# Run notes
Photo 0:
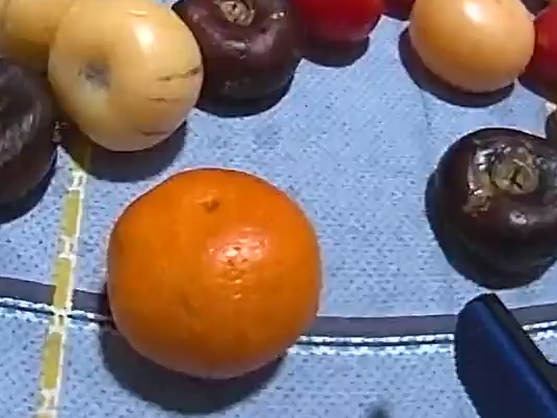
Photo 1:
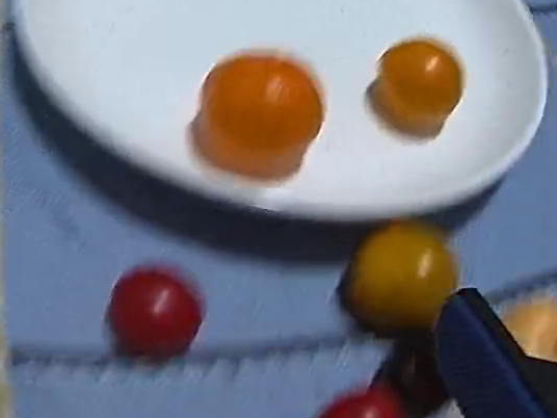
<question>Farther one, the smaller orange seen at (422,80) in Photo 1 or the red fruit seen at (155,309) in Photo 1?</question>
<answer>The smaller orange</answer>
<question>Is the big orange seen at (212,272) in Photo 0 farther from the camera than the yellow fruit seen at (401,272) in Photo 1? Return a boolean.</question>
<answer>False</answer>
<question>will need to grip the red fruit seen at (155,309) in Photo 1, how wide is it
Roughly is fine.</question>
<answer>3 cm</answer>
